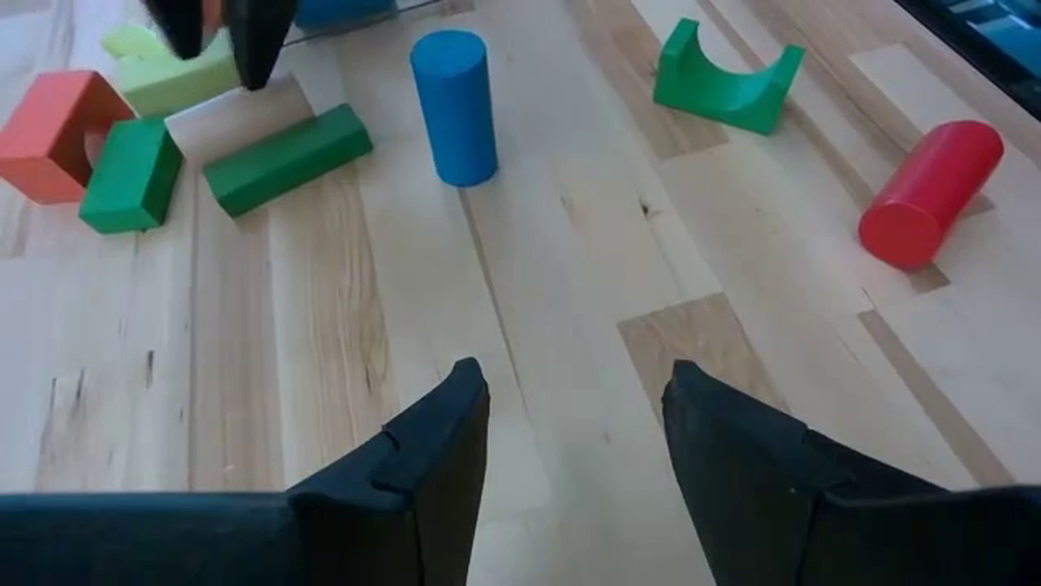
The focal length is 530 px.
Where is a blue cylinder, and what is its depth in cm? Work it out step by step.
Position in the image: (449, 56)
Endpoints: (422, 112), (490, 104)
Size in pixels = sqrt((490 - 422)^2 + (112 - 104)^2) = 68 px
Actual size ≈ 2.8 cm
Depth = focal length * actual size / size in pixels = 530 * 2.8 / 68 = 21.8 cm
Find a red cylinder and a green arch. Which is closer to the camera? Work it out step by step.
Red cylinder: at (940, 176), depth ≈ 20.1 cm
Green arch: at (739, 98), depth ≈ 25.2 cm
Depths: 20.1 < 25.2
Answer: red cylinder
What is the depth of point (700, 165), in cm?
24.5
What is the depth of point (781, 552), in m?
0.07
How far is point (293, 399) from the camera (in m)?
0.20
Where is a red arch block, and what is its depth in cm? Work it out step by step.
Position in the image: (70, 106)
Endpoints: (23, 192), (99, 74)
Size in pixels = sqrt((99 - 23)^2 + (192 - 74)^2) = 140 px
Actual size ≈ 6.7 cm
Depth = focal length * actual size / size in pixels = 530 * 6.7 / 140 = 25.4 cm
